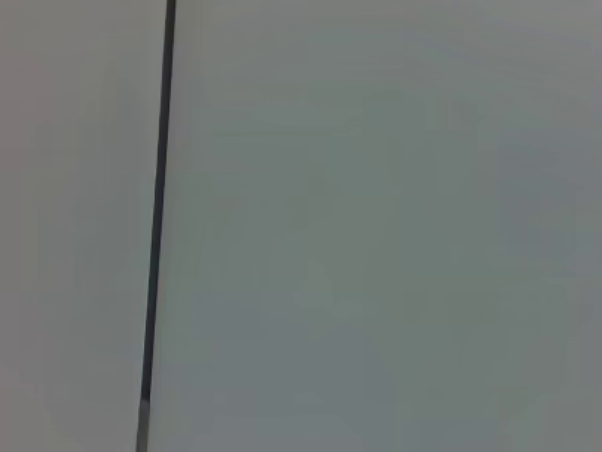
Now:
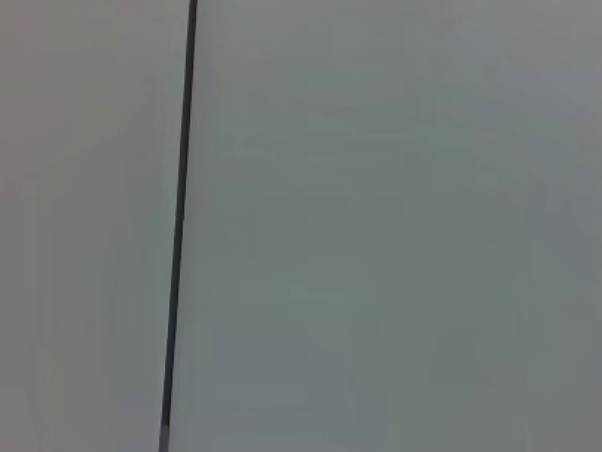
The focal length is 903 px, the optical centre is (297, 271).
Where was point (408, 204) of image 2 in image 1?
[418, 157]
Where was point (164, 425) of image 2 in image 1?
[144, 406]
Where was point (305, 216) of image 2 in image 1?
[302, 170]
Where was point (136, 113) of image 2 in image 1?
[109, 52]
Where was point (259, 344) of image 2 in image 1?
[251, 314]
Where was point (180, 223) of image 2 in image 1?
[161, 178]
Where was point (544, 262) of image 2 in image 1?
[571, 222]
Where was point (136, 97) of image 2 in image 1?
[109, 34]
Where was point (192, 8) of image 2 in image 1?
out of view
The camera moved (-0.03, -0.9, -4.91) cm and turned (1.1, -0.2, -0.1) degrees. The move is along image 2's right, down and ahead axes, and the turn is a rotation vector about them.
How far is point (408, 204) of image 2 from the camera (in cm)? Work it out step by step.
Match in image 1: (418, 157)
Lens distortion: small
Without the rotation = (418, 157) rotated by (-1.1, 0.2, 0.1) degrees = (421, 175)
Parallax in y = 175 - 204 = -29 px
Pixels from centre = 175 - 271 = -96 px
Depth = (focal length · move down - pixels from centre · move ahead) / parallax = (903 · (-0.9) - (-96) · (-4.91)) / (-29) = (-812.7 - 471.36) / (-29) = -1284.06 / (-29) = 44.3 cm
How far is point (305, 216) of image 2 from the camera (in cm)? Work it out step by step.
Match in image 1: (302, 170)
Lens distortion: small
Without the rotation = (302, 170) rotated by (-1.1, 0.2, 0.1) degrees = (305, 188)
Parallax in y = 188 - 216 = -28 px
Pixels from centre = 188 - 271 = -83 px
Depth = (focal length · move down - pixels from centre · move ahead) / parallax = (903 · (-0.9) - (-83) · (-4.91)) / (-28) = (-812.7 - 407.53) / (-28) = -1220.23 / (-28) = 43.6 cm
